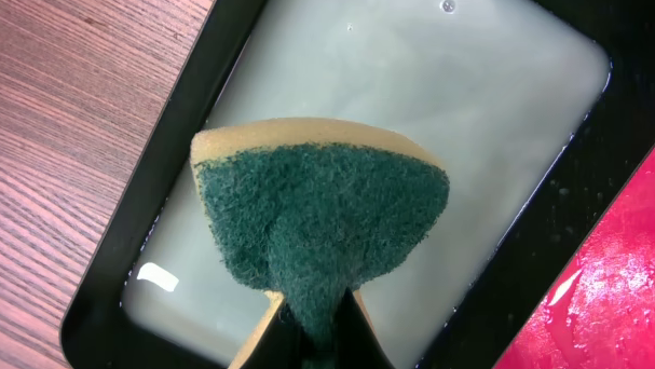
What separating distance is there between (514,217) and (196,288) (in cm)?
18.1

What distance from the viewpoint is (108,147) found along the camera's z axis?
0.184 meters

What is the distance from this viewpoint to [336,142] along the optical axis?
72 millimetres

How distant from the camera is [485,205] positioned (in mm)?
192

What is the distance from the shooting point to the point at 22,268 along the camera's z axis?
194 millimetres

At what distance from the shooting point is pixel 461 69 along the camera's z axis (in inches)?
7.09

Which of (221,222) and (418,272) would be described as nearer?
(221,222)

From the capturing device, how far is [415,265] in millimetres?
197

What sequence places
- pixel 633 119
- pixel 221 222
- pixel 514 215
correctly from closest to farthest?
pixel 221 222 < pixel 633 119 < pixel 514 215

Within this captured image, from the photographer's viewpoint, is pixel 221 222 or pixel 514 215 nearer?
pixel 221 222

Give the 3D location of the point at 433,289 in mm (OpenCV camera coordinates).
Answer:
(60, 60, 199)

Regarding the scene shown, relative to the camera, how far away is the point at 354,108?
0.598ft

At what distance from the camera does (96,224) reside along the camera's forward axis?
19.1cm

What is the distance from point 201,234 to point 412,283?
121 mm

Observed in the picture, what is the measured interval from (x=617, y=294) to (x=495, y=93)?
0.140 m

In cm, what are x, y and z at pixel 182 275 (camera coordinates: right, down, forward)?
(-8.2, 5.1, 19.6)

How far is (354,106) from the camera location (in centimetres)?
18.2

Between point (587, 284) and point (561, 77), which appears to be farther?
point (587, 284)

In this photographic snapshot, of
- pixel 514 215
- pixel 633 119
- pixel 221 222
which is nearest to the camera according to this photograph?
pixel 221 222

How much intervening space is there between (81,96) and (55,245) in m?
0.085

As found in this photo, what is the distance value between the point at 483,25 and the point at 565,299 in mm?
161

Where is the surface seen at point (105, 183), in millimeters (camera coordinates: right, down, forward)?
(-121, 0, 187)
